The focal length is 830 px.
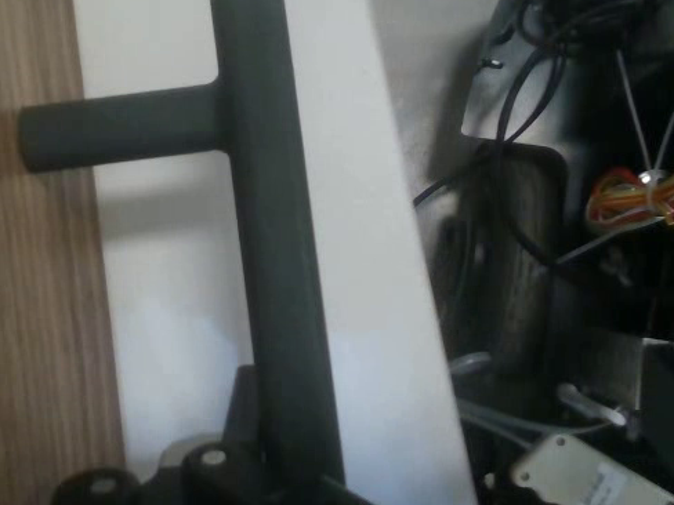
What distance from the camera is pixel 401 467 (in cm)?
22.8

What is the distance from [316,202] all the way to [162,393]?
0.223ft

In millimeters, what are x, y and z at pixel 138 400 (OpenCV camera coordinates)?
(-54, 41, 229)

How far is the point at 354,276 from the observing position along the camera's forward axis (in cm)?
23.1

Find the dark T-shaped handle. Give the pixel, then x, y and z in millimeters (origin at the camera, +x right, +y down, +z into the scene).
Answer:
(261, 186), at (-13, -12, 146)

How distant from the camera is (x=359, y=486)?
0.751 ft

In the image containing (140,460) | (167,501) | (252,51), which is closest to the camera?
(167,501)

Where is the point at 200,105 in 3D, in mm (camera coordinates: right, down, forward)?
(-26, -28, 157)

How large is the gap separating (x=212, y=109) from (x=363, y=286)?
8.9 centimetres

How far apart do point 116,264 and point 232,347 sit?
40 millimetres

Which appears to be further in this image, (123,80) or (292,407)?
(123,80)

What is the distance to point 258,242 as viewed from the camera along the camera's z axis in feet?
0.477

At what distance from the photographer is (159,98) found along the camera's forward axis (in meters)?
0.157

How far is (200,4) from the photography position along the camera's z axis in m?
0.235

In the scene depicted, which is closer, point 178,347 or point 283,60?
point 283,60

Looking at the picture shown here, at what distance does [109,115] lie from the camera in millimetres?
156

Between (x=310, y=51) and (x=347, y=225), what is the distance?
50 mm

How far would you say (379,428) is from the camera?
22.9 centimetres
